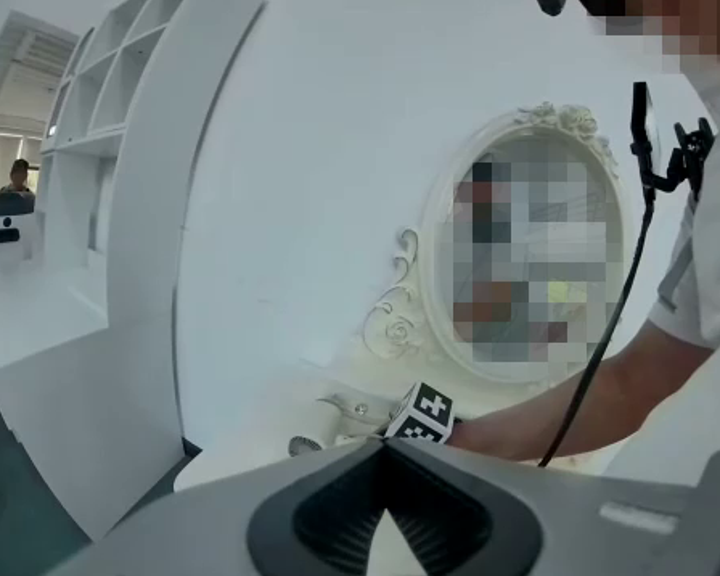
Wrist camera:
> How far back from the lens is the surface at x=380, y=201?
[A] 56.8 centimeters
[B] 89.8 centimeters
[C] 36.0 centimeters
A
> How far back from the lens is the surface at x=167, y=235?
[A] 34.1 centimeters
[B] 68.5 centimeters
B
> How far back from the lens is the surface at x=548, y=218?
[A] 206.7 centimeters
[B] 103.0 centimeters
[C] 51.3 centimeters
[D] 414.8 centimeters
C
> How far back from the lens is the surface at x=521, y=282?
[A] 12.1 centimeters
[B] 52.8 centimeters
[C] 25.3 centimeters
B
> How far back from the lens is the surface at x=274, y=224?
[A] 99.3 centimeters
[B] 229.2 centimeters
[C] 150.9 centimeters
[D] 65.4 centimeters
D
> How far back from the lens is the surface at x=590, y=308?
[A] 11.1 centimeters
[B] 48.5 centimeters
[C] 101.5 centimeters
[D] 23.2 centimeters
B
